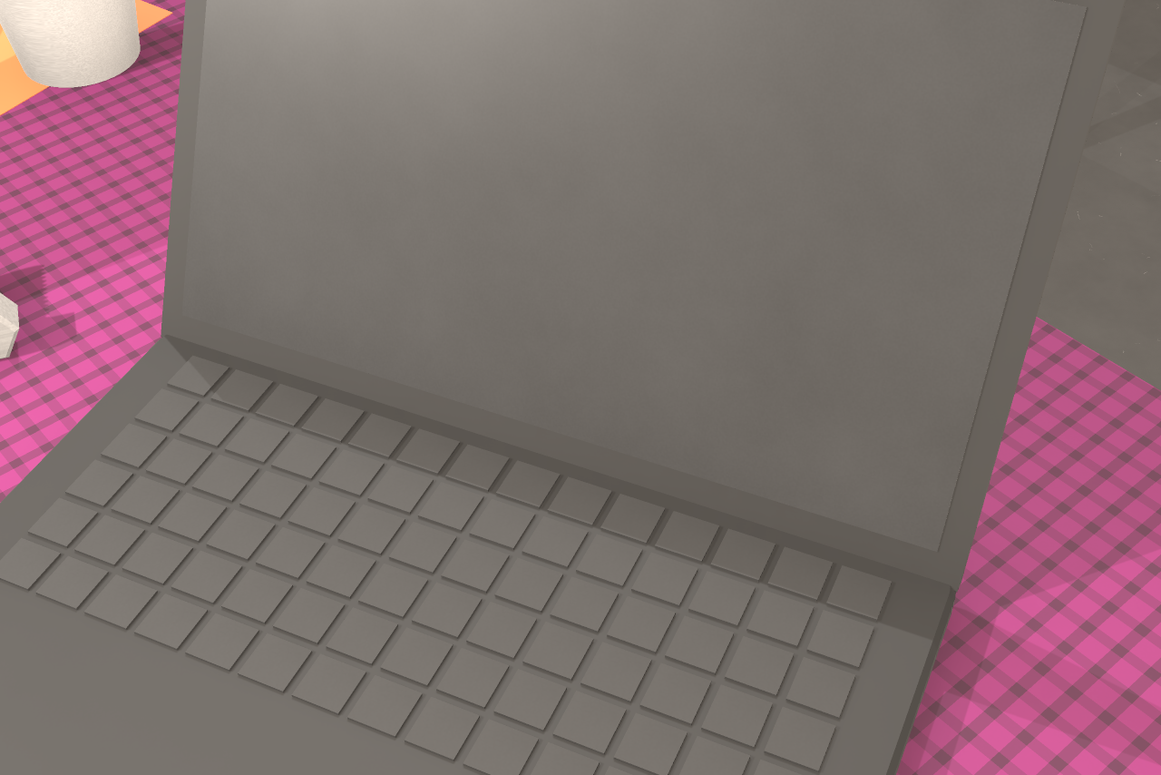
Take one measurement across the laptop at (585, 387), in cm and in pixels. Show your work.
True span ≈ 31.2 cm
Endpoints: (113, 387), (1016, 387)
Span in pixels = 1016 - 113 = 903 px
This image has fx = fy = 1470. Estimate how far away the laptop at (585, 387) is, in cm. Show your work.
Depth = focal length · true span / span in pixels = 1470 · 31.2 / 903 = 50.8 cm
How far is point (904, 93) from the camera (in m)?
0.42
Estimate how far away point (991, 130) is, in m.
0.42
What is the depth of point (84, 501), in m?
0.49
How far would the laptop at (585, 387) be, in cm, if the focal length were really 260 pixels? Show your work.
Depth = focal length · true span / span in pixels = 260 · 31.2 / 903 = 9.0 cm
